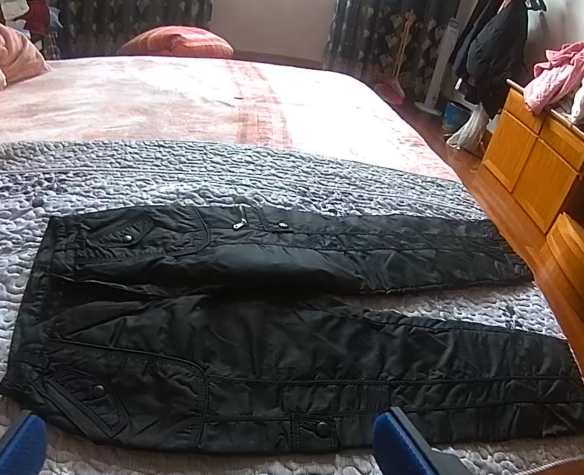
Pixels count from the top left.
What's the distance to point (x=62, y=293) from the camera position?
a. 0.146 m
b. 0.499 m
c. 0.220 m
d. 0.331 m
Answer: b.
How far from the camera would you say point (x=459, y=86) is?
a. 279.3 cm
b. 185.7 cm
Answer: a.
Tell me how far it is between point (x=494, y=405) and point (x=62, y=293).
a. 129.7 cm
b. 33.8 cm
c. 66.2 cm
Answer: c.
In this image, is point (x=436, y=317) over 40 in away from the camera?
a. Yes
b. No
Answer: b.
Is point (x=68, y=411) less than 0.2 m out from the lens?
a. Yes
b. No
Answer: b.
